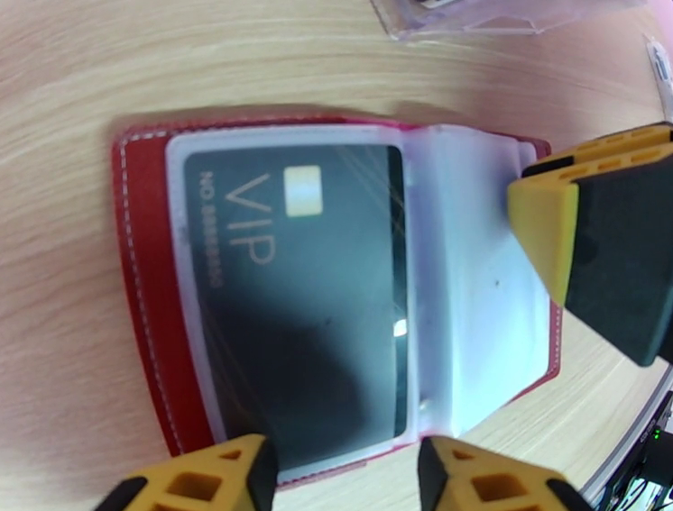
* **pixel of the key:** Not in frame
* **pixel of the light wood-grain table:** (58, 101)
